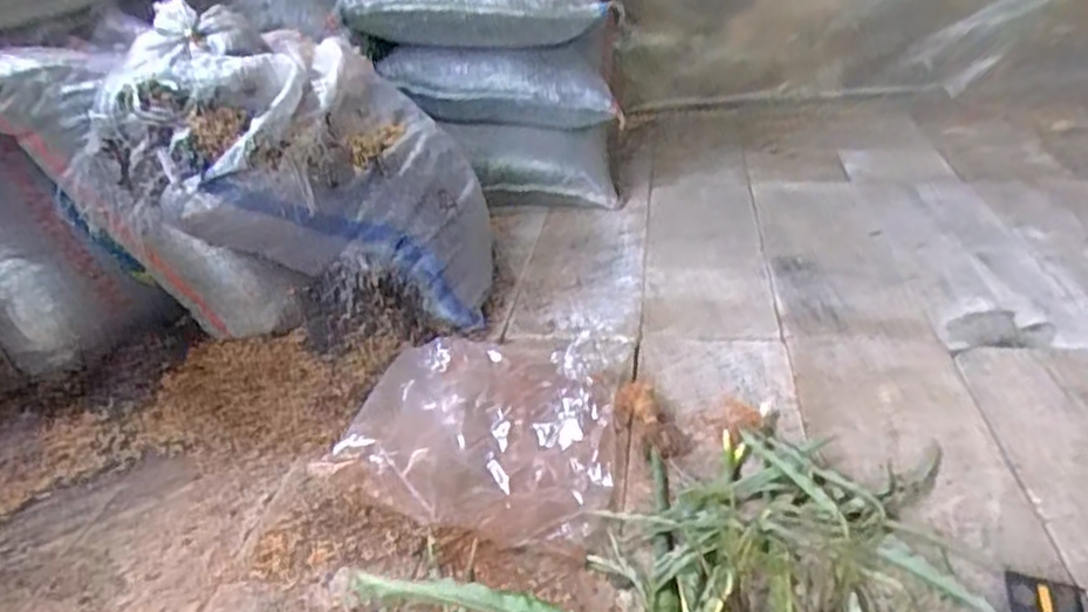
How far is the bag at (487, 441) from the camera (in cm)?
96.7
